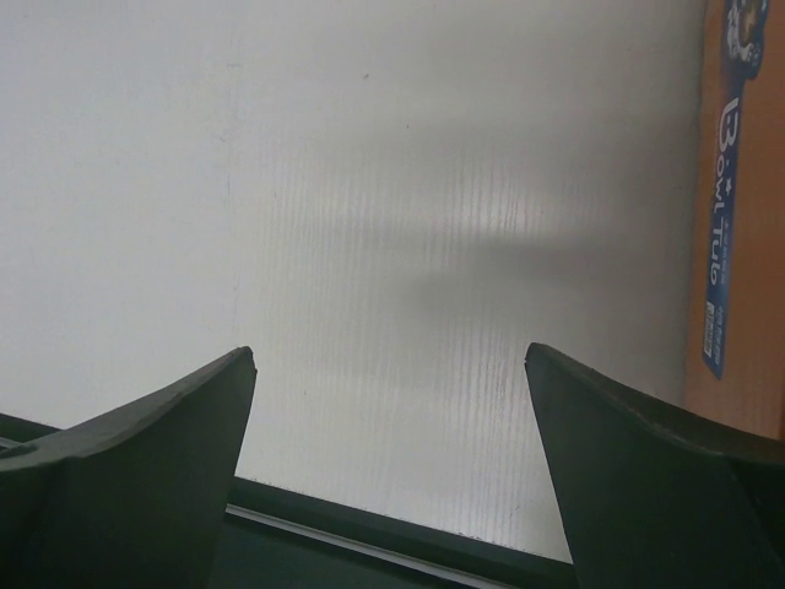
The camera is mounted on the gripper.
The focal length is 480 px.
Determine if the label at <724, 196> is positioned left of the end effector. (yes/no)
no
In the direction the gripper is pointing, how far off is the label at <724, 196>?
About 4.0 cm.
